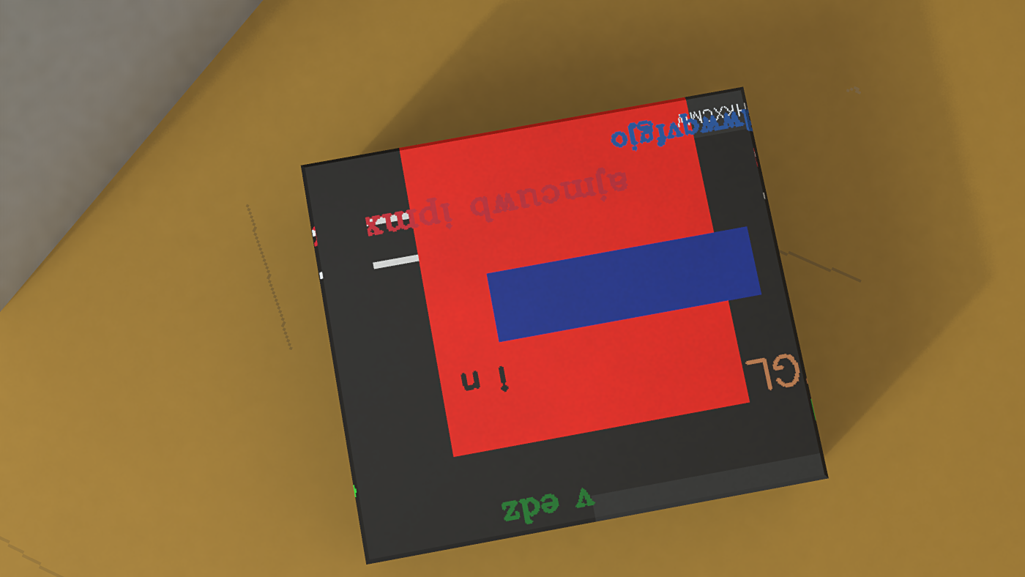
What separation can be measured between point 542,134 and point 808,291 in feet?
0.218

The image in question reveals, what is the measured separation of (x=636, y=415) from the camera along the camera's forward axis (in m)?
0.261

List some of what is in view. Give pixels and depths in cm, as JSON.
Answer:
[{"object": "box", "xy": [559, 325], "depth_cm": 26.3}]

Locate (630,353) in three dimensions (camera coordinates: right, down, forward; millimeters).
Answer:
(22, 12, 262)

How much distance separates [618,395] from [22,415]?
0.121 m

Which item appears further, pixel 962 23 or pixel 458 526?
pixel 962 23

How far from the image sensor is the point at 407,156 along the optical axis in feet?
0.881

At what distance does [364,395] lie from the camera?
0.261 metres

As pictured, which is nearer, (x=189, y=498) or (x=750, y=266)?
(x=750, y=266)

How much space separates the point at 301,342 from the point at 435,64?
0.064 m

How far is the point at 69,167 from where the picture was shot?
27.5 centimetres

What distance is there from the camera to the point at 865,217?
0.968 ft

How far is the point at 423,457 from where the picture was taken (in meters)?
0.259

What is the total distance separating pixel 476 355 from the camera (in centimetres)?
26.2

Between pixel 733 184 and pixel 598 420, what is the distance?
0.167 ft

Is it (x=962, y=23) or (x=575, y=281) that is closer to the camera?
(x=575, y=281)

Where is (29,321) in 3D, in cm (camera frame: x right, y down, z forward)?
(-9.8, 0.7, 29.1)

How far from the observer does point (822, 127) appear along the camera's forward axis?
29.8cm
